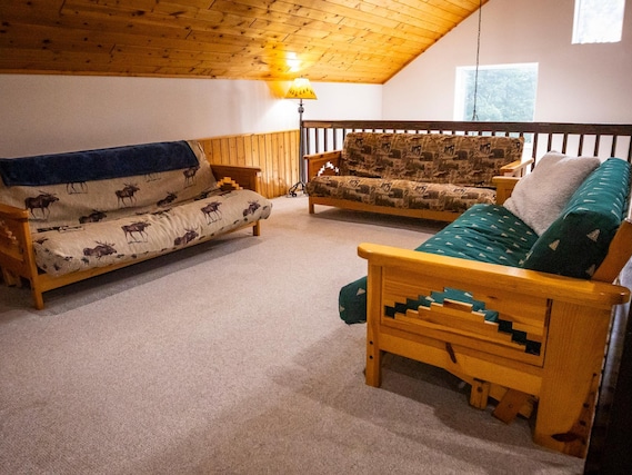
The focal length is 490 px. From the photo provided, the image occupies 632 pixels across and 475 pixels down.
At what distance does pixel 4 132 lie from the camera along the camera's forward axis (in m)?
3.30

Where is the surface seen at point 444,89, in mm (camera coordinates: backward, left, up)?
(-7095, -1845, 2118)

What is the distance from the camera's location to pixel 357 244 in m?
3.86

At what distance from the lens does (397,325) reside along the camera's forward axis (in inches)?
72.3

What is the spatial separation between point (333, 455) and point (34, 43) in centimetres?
312

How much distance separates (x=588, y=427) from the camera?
157 cm

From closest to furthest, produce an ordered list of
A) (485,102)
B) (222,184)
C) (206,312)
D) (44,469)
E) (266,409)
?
1. (44,469)
2. (266,409)
3. (206,312)
4. (222,184)
5. (485,102)

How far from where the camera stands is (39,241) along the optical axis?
2693 mm

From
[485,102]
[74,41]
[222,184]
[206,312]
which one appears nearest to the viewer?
[206,312]

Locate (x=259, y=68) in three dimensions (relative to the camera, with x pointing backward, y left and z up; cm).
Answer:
(-507, 59, 175)

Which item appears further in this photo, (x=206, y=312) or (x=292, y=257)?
(x=292, y=257)

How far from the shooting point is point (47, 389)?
200 centimetres

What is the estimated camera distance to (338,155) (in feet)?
16.9

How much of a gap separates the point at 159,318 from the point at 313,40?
11.5 feet

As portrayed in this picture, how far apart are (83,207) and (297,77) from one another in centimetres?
314

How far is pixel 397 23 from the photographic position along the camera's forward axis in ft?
18.7

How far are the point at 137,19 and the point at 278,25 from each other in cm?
140

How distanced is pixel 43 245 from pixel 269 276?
1.33 metres

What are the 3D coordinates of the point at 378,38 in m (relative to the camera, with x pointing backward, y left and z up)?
(-5.80, -0.73, 2.34)

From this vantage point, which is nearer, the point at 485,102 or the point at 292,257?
the point at 292,257

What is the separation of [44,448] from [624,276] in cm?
206

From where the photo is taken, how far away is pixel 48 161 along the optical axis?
329 cm

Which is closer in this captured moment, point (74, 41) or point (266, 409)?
point (266, 409)
